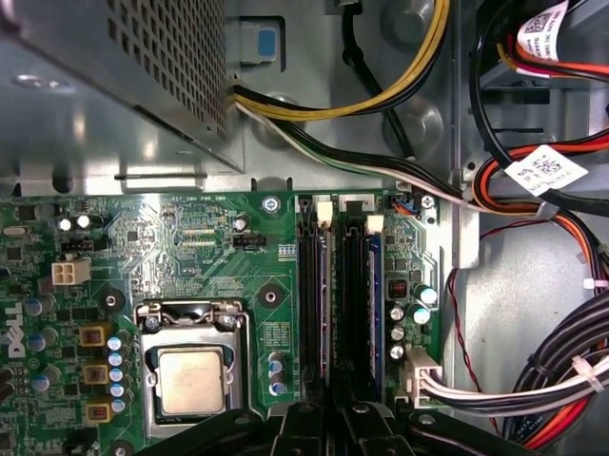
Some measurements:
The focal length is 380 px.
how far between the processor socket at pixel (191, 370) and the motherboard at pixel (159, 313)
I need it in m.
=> 0.031 m
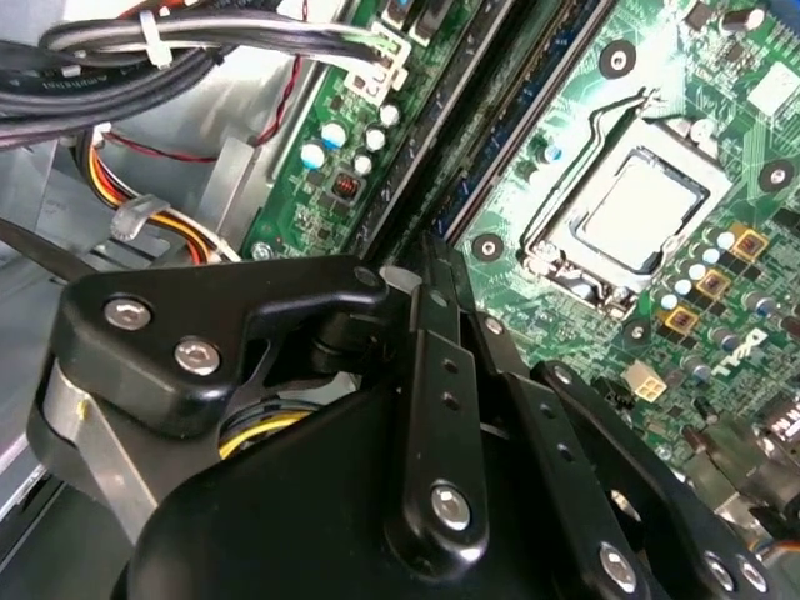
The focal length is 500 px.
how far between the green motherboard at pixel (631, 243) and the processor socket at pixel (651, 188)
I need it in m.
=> 0.021 m
